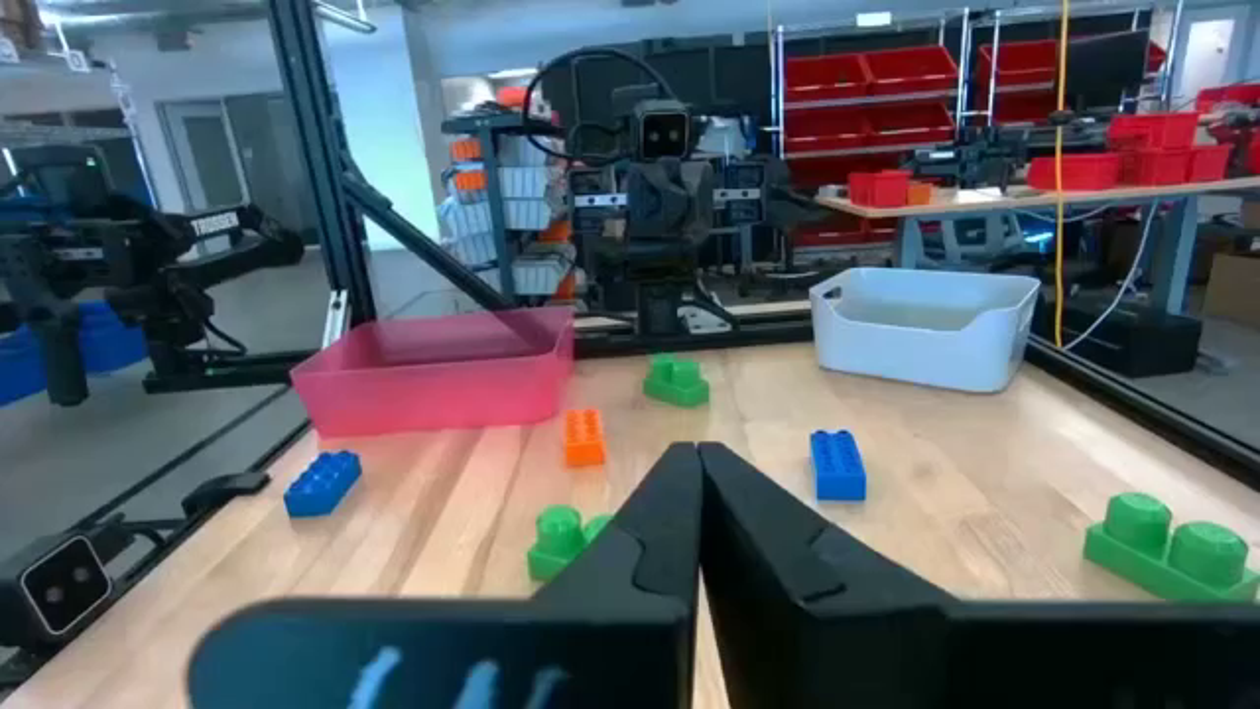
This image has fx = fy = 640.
How wide is the small blue block at pixel (833, 446) from the gripper's point of view?
A: 32 millimetres
B: 65 millimetres
Answer:
A
For the log: distance between the small blue block at pixel (833, 446) and the orange block at pixel (583, 426)?
A: 292 millimetres
B: 135 millimetres
C: 92 millimetres
D: 198 millimetres
Answer:
D
In this image, which is closer: the small blue block at pixel (833, 446) or the orange block at pixel (583, 426)?
A: the orange block
B: the small blue block
Answer:
B
